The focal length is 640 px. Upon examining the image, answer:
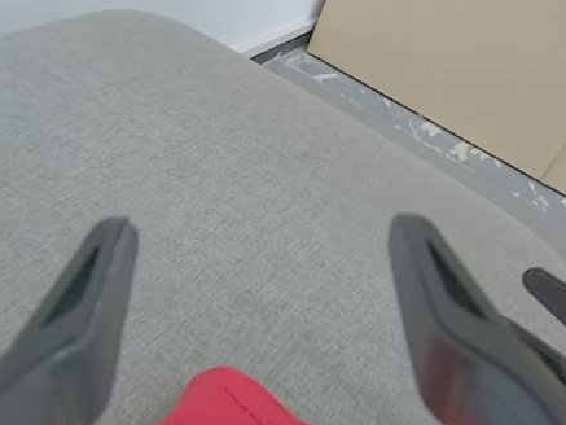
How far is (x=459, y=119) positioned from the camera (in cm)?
126.1

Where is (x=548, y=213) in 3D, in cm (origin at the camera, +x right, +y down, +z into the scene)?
(47.4, 0.1, 115.5)

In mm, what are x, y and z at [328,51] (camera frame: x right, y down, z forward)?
(97, -343, 1337)

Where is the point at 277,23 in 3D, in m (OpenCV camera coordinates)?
(-0.009, -0.367, 1.216)

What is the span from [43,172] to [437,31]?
1.009 meters

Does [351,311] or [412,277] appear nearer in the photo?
[412,277]

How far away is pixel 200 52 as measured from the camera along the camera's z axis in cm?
54.4

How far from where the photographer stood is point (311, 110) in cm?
52.9

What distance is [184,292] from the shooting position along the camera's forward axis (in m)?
0.318

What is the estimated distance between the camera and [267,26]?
118.5 centimetres

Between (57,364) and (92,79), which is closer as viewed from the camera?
(57,364)

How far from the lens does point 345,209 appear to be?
1.418 feet

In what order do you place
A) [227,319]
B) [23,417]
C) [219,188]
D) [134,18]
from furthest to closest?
[134,18]
[219,188]
[227,319]
[23,417]

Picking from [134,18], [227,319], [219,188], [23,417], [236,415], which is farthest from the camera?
[134,18]

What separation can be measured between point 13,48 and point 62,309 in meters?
0.443

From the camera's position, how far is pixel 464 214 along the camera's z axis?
1.589 ft

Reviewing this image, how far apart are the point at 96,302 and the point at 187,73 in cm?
43.6

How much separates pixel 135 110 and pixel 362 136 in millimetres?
194

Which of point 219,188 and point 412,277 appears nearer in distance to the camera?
point 412,277

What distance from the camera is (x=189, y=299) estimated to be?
0.315 m

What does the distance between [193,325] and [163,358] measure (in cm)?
2.5

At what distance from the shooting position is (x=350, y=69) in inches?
52.34

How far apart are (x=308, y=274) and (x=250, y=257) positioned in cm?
3.6
